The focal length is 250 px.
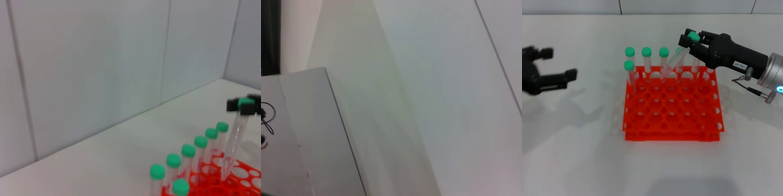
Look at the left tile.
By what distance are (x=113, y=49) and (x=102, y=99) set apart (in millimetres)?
117

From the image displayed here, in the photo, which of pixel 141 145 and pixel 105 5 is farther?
pixel 141 145

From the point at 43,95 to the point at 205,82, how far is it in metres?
0.610

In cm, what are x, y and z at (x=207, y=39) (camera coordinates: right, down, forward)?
(25.1, -18.9, 79.0)

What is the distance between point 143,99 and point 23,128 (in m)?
0.327

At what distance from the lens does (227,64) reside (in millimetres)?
948

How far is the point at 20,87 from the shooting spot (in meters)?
0.428

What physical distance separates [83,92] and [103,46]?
10.5 cm

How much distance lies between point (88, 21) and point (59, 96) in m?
0.156

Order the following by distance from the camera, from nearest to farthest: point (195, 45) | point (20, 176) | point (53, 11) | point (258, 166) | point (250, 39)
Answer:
point (53, 11), point (20, 176), point (258, 166), point (195, 45), point (250, 39)

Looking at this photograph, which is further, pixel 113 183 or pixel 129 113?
pixel 129 113

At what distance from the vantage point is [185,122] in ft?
2.223

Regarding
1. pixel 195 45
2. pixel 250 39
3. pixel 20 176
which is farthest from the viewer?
pixel 250 39

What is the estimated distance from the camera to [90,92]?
0.540 meters

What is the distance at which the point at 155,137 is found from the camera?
60.7 centimetres

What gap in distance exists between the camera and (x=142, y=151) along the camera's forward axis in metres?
0.554

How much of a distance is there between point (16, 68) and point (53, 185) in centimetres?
21.8

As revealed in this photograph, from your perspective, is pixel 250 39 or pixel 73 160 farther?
pixel 250 39

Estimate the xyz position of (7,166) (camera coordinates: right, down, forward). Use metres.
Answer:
(-0.225, 0.126, 0.469)

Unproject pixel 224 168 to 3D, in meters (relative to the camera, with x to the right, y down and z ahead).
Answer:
(0.162, 0.116, 0.421)

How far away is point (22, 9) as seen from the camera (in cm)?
38.5

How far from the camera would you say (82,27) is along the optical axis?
1.536 ft

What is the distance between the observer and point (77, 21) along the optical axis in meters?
0.456
